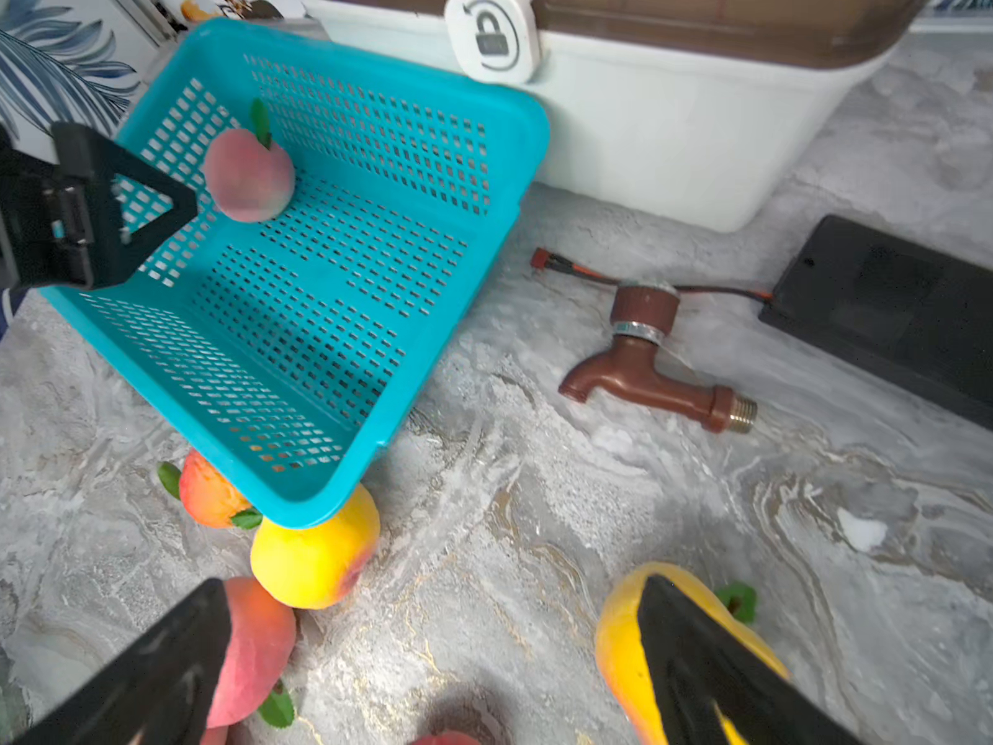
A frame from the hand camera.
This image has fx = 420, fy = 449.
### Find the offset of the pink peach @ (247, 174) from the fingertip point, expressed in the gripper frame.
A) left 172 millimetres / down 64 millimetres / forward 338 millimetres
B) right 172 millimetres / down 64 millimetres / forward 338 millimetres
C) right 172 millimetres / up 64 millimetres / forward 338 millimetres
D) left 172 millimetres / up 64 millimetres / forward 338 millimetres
D

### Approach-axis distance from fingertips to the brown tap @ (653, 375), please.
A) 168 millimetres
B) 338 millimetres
A

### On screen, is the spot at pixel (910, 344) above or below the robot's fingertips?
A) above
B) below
A

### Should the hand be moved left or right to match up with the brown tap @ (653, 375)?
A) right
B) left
A

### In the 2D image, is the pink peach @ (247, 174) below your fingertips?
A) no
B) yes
A

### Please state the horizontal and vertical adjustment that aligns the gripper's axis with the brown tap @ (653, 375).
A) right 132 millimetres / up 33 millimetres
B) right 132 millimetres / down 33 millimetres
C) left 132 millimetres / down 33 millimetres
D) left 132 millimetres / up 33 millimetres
B

